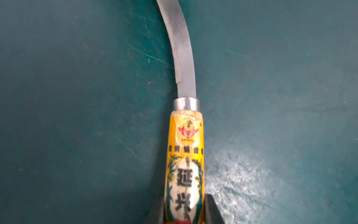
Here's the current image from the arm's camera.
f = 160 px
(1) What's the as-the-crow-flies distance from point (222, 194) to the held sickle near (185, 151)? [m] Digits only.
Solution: 0.046
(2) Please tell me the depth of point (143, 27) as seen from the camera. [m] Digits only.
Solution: 0.116
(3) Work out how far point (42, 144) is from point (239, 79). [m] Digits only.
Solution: 0.132
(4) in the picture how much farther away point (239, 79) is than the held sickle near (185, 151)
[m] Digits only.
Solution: 0.042
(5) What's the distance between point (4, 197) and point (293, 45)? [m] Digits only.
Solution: 0.216
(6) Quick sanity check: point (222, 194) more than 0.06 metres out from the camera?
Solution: yep
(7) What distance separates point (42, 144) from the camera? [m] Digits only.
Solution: 0.091
